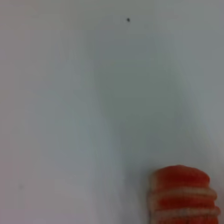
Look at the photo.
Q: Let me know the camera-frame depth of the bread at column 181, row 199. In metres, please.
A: Close to 0.227 metres.
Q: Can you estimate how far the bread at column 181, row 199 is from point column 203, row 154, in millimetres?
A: Estimated: 96 millimetres.
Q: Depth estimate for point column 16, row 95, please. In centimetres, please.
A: Estimated at 26.1 centimetres.
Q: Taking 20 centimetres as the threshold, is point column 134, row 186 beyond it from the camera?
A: yes
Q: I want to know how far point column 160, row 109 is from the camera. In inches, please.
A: Around 12.4 inches.
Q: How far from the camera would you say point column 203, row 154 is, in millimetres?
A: 310 millimetres, roughly.
